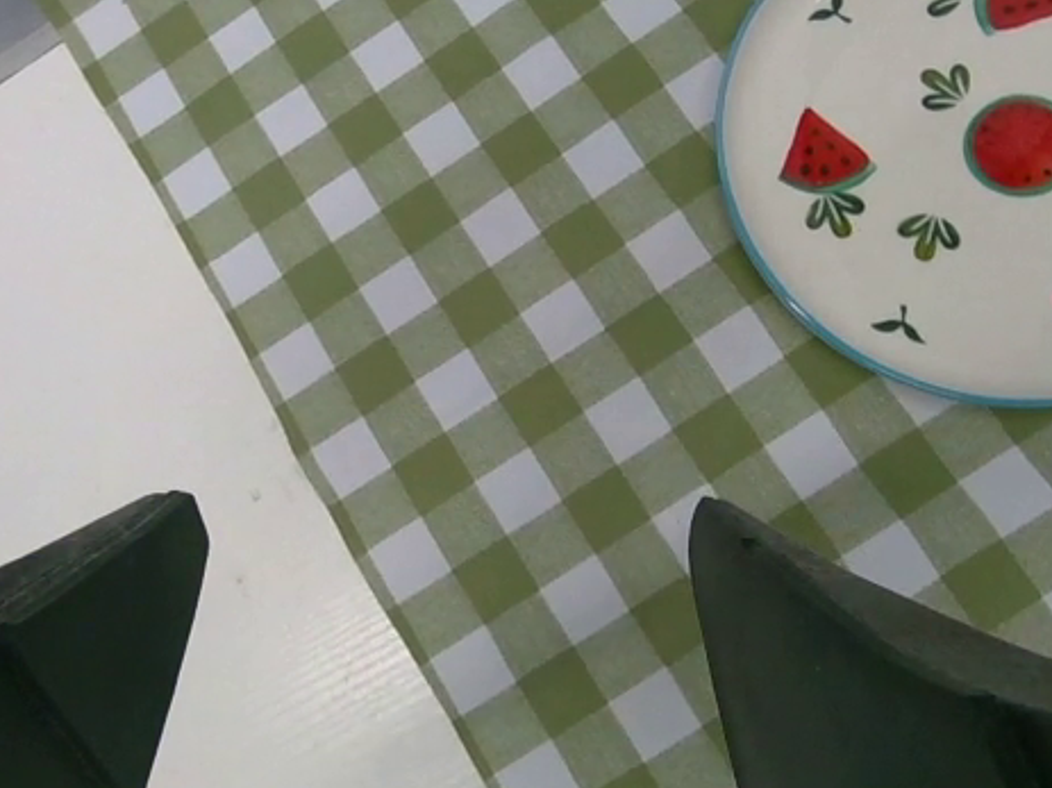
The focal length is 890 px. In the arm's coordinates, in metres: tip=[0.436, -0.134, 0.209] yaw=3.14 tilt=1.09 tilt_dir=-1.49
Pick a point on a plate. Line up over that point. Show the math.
Plate: at (950, 114)
Going straight down, the gripper lands at: (545, 554)
Gap right in the picture ≈ 0.156 m
Gap up in the picture ≈ 0.163 m
Picture right, in the arm's axes = (cos(yaw), sin(yaw)) = (cos(3.14), sin(3.14)) = (-1.000, 0.002)
Picture up, in the arm's axes = (-sin(yaw), cos(yaw)) = (-0.002, -1.000)
Move = gap right × picture right + gap up × picture up = 0.156 × (-1.000, 0.002) + 0.163 × (-0.002, -1.000) = (-0.156, -0.163) m
Target = tip + move = (0.436, -0.134) + (-0.156, -0.163) = (0.280, -0.297) m
Length of the move = √((-0.156)² + (-0.163)²) = 0.226 m
Lined up before the move (within 0.02 m)? 0.226 ≥ 0.02, so no
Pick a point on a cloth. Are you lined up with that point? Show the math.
Cloth: at (410, 91)
Going straight down, the gripper lands at: (545, 554)
Gap right in the picture ≈ -0.055 m
Gap up in the picture ≈ 0.195 m
Picture right, in the arm's axes = (cos(yaw), sin(yaw)) = (cos(3.14), sin(3.14)) = (-1.000, 0.002)
Picture up, in the arm's axes = (-sin(yaw), cos(yaw)) = (-0.002, -1.000)
Move = gap right × picture right + gap up × picture up = -0.055 × (-1.000, 0.002) + 0.195 × (-0.002, -1.000) = (0.055, -0.195) m
Target = tip + move = (0.436, -0.134) + (0.055, -0.195) = (0.491, -0.329) m
Length of the move = √(0.055² + (-0.195)²) = 0.203 m
Lined up (within 0.02 m)? 0.203 ≥ 0.02, so no
